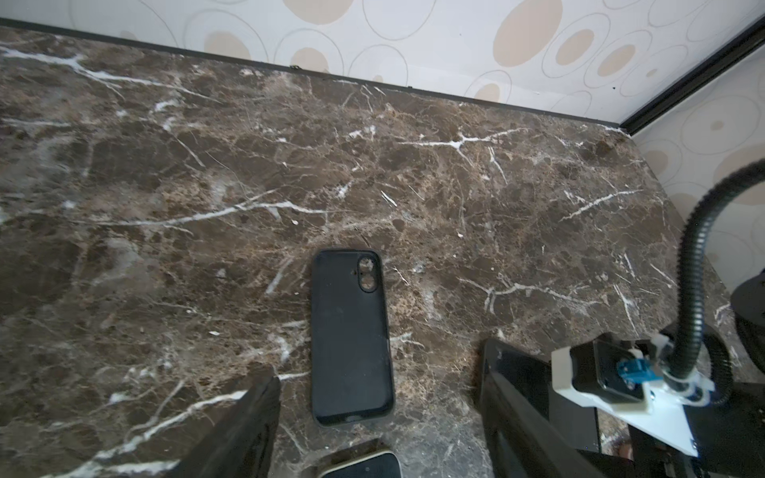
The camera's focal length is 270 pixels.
**Is the width of the black phone case near column 352, row 369 above 0.051 meters?**
yes

